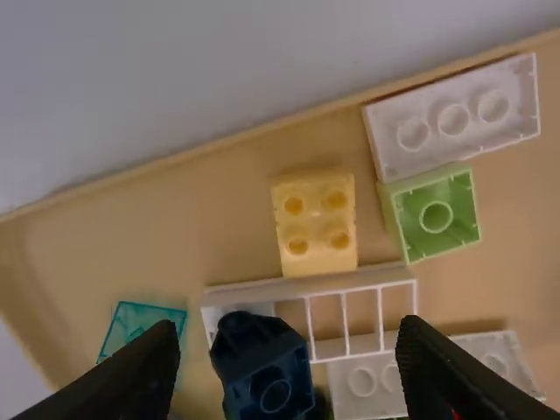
<question>Is the pale yellow block located at (317, 223) still farther away than 80 mm along the line the tool tip is pointing?
A. No
B. Yes</question>
<answer>A. No</answer>
<question>Is the dark blue block located at (267, 367) still farther away than 45 mm along the line the tool tip is pointing?
A. Yes
B. No</question>
<answer>B. No</answer>
<question>The pale yellow block located at (317, 223) — how much sideways and how much up or down to line up (mm)? No need to be exact.</question>
<answer>right by 11 mm, up by 8 mm</answer>
<question>need to line up on the dark blue block located at (267, 367), how much each way
A. left by 8 mm, down by 36 mm
B. left by 8 mm, up by 36 mm</question>
<answer>A. left by 8 mm, down by 36 mm</answer>
